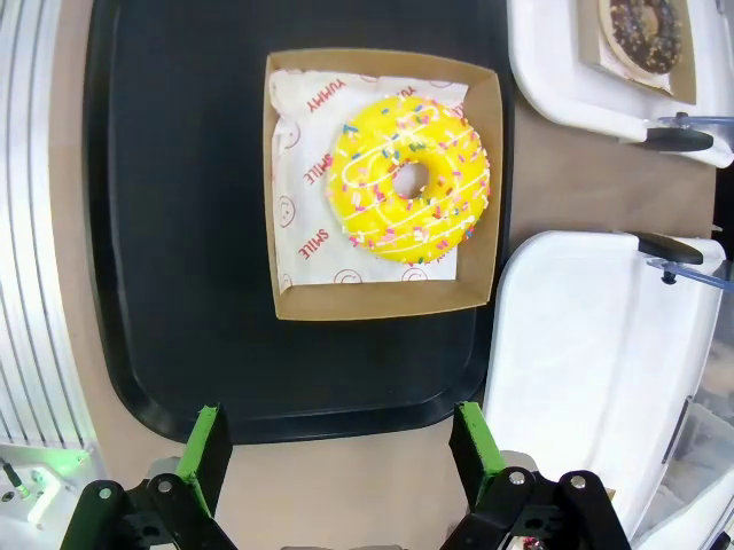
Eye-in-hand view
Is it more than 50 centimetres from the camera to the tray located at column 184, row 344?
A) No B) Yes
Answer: A
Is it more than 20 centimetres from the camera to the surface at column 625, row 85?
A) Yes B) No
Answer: A
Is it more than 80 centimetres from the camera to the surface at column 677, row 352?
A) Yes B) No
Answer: B
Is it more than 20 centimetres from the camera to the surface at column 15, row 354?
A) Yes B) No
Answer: A
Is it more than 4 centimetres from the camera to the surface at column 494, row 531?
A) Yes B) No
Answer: A
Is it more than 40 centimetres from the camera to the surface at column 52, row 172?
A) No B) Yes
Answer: A
